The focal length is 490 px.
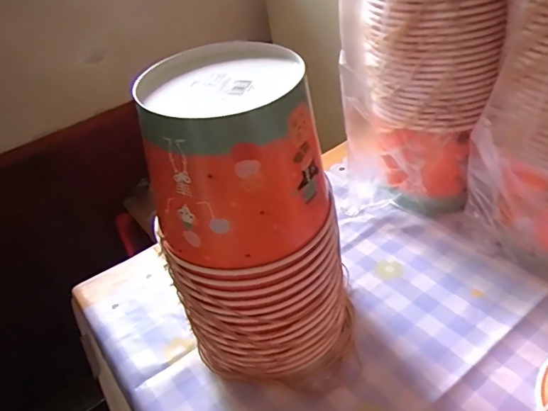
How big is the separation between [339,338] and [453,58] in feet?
1.020

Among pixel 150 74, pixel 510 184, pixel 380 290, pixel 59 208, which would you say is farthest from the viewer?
pixel 59 208

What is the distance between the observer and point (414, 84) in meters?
0.527

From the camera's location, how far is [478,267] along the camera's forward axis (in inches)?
21.67

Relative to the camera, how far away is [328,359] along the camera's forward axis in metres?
0.484

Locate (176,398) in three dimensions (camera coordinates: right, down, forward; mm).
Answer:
(-93, 185, 465)

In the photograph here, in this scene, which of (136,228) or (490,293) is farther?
(136,228)

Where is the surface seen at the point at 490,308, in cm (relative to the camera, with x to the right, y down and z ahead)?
(22.5, 10.7, 50.5)

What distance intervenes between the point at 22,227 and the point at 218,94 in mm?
821

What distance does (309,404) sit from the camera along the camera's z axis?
440 mm

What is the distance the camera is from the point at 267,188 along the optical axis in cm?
36.2

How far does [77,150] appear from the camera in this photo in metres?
0.950

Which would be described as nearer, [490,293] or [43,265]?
[490,293]

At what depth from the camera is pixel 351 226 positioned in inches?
25.17

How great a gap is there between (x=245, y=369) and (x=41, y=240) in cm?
77.1

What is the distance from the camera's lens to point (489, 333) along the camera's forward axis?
48.1cm

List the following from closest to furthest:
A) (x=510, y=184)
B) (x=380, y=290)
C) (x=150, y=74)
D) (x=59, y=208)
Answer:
1. (x=150, y=74)
2. (x=510, y=184)
3. (x=380, y=290)
4. (x=59, y=208)

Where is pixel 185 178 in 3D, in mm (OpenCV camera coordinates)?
(-64, -19, 354)

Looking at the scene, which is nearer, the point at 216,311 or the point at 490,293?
the point at 216,311

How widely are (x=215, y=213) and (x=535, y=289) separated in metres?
0.360

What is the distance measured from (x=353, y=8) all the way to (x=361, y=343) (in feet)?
1.213

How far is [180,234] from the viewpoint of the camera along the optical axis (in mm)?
394

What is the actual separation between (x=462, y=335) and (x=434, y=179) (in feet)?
0.643
